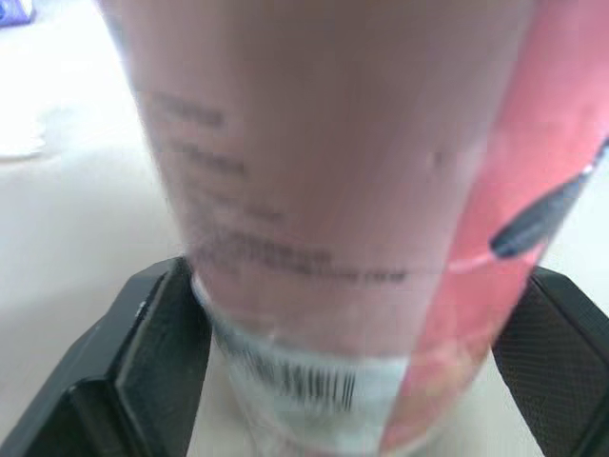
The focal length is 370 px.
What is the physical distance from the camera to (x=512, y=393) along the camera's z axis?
76mm

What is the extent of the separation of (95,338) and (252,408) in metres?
0.032

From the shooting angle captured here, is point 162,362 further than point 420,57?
Yes

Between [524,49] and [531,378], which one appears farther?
[531,378]

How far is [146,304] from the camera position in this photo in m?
0.066

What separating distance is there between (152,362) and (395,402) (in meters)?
0.040

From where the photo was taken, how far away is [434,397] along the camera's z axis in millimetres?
66

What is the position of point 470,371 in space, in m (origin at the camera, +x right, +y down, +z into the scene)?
(0.031, 0.026, 0.068)

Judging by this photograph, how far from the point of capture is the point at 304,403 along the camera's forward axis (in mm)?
61

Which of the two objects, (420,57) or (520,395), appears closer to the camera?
(420,57)

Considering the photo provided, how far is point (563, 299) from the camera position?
0.067m

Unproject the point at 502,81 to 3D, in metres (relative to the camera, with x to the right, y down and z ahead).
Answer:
(0.026, -0.019, 0.048)

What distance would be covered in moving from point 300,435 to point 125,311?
3.8cm

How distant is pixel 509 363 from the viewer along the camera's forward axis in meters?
0.077

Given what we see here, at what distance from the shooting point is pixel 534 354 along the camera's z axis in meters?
0.071

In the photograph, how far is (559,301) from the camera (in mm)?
66

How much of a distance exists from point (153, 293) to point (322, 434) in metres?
0.039

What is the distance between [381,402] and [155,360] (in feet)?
0.122

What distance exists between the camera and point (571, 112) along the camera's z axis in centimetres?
5.9

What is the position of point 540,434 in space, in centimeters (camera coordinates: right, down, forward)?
(4.4, 3.8, 6.9)

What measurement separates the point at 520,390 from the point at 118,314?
7.8cm
